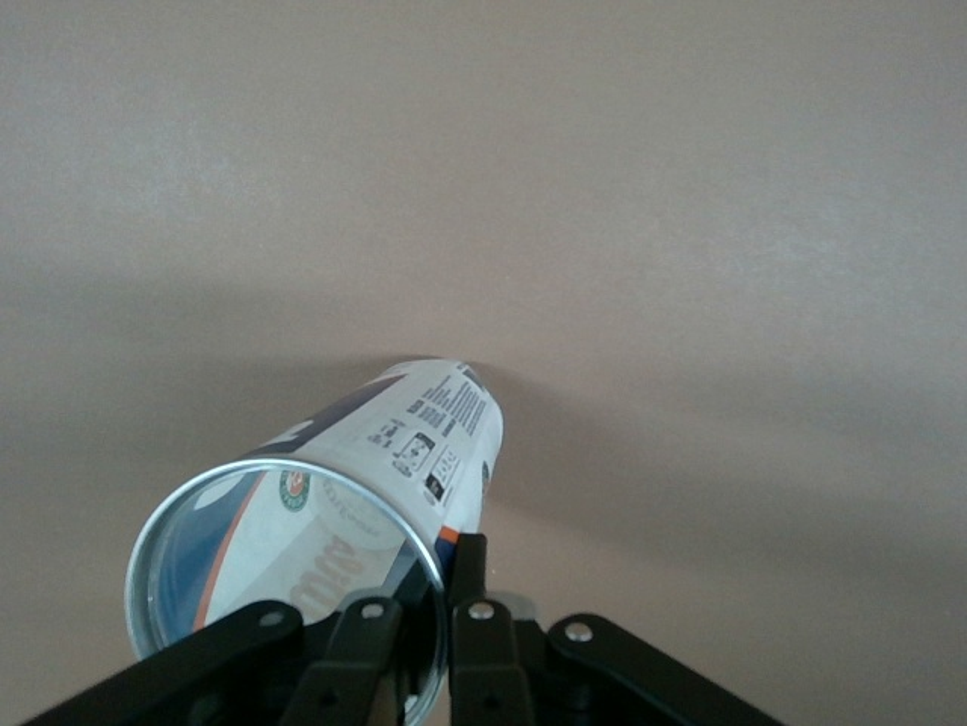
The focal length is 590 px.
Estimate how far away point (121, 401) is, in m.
0.337
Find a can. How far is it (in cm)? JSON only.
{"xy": [233, 548], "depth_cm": 17.1}
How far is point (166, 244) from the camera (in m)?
0.323
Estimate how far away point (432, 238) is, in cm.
32.1
